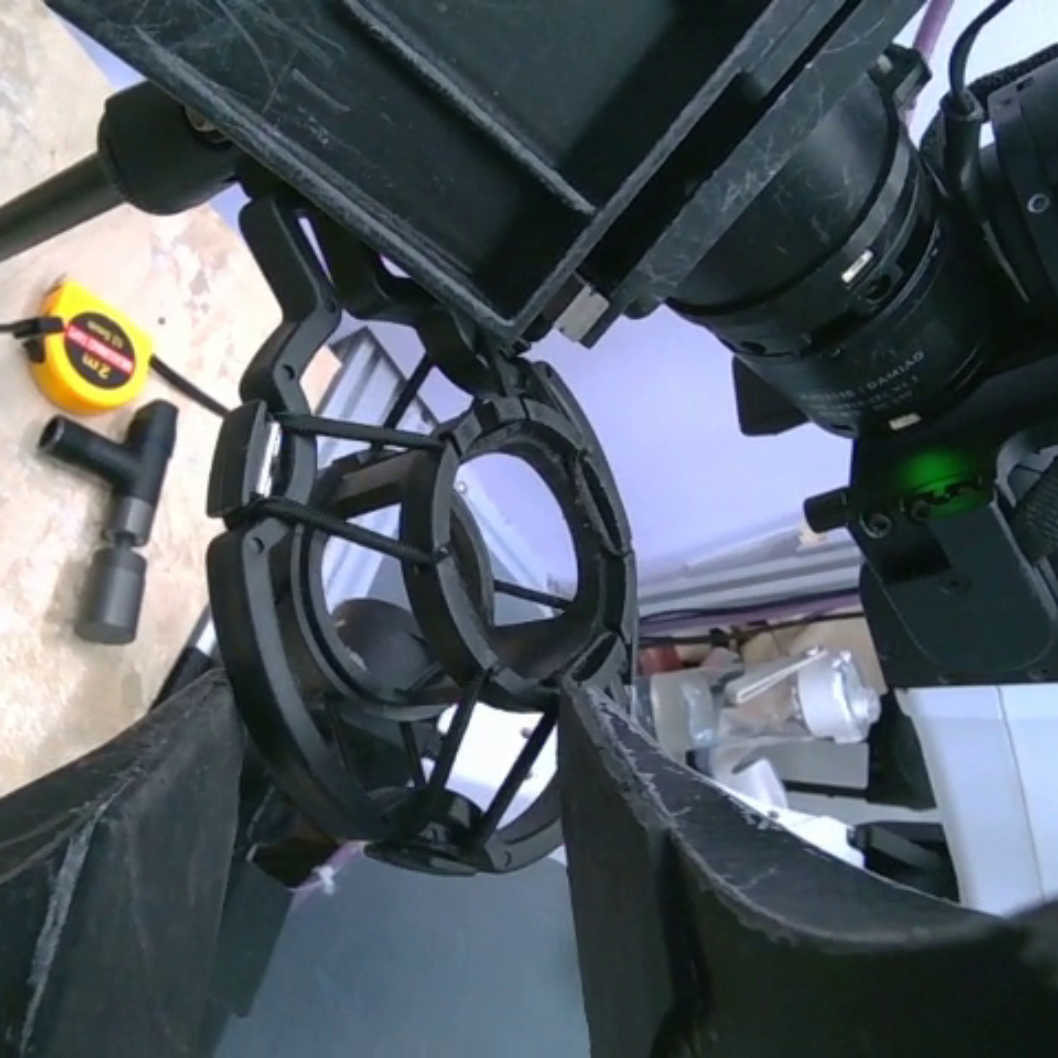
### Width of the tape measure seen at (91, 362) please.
It's about 4.8 cm across.

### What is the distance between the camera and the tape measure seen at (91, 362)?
46.4 cm, roughly.

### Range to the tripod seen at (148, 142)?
15.0 cm or so.

